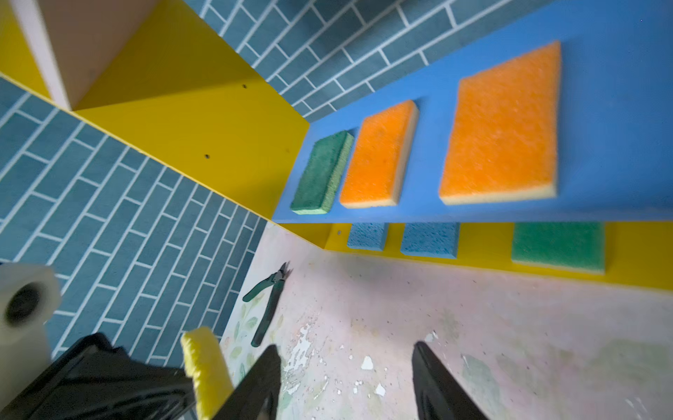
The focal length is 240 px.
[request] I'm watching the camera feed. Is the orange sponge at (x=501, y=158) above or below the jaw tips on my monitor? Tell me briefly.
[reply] In the image, the orange sponge at (x=501, y=158) is above the jaw tips.
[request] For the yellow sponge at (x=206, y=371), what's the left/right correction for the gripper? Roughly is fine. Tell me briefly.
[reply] 3 inches to the left or so.
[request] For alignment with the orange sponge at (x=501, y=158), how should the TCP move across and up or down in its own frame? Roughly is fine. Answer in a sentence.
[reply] Move 5 inches to the right and 2 inches up.
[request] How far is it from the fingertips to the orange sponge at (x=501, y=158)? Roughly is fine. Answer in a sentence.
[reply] The gap is 6 inches.
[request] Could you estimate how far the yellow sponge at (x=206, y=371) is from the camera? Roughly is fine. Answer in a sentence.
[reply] I'd estimate 5 inches.
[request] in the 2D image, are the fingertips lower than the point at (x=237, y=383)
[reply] No.
